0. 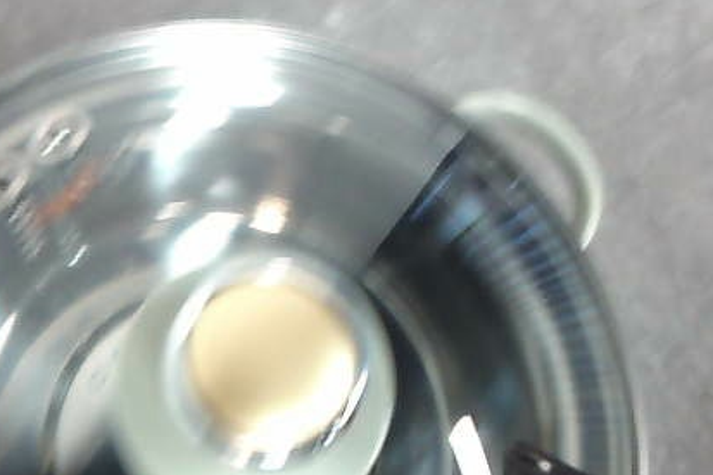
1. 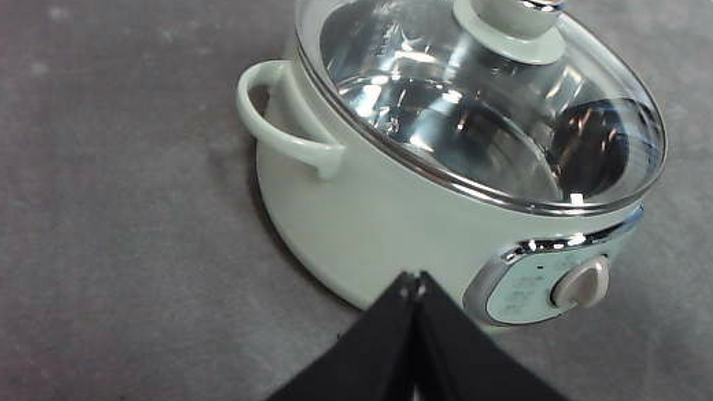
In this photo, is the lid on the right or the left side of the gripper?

Right.

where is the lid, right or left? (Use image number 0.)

Left.

